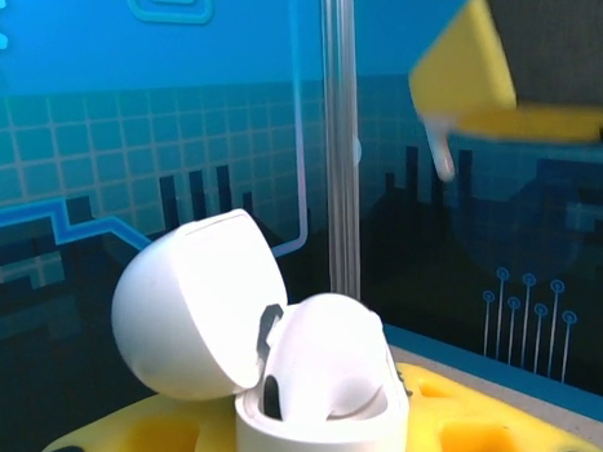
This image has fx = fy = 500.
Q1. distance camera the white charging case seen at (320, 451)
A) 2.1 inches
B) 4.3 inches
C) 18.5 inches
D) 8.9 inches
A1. A

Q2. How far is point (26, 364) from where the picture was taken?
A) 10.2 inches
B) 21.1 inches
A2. B

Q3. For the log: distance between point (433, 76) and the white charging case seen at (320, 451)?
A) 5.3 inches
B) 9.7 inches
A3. A

